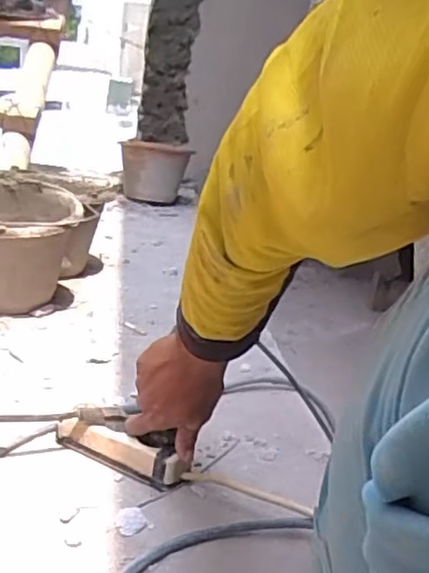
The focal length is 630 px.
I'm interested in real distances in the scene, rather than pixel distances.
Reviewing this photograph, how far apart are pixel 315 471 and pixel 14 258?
1.692ft

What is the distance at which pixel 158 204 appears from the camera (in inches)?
72.08

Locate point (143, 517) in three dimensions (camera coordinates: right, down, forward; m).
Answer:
(-0.066, 0.221, 0.569)

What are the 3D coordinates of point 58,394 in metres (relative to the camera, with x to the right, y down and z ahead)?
(-0.199, 0.138, 0.774)

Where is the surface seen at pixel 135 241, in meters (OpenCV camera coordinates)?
(-0.185, -0.092, 1.484)

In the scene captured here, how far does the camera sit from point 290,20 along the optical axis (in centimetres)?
224.5

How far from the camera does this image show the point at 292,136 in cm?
30.8

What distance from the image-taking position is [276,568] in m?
0.541

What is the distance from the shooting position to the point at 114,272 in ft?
4.150

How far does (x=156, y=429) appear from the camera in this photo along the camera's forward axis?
0.619m

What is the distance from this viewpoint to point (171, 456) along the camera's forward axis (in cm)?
61.3

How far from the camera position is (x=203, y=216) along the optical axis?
0.423 m

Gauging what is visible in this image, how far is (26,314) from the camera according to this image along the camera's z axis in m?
0.982

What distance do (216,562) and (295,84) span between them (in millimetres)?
393
